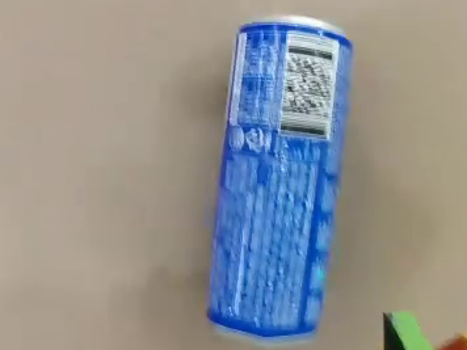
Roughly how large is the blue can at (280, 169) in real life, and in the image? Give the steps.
True span ≈ 13.1 cm
Endpoints: (260, 338), (298, 18)
Span in the image = √((298 - 260)² + (338 - 18)²) = 322 px
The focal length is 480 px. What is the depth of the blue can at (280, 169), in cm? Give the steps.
Distance from the camera = focal length × true span / span in the image = 480 × 13.1 / 322 = 19.5 cm
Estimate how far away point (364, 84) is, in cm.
23.3
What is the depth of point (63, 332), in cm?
23.4
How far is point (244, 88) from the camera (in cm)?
18.9
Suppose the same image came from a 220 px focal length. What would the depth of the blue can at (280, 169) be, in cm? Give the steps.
Distance from the camera = focal length × true span / span in the image = 220 × 13.1 / 322 = 9.0 cm
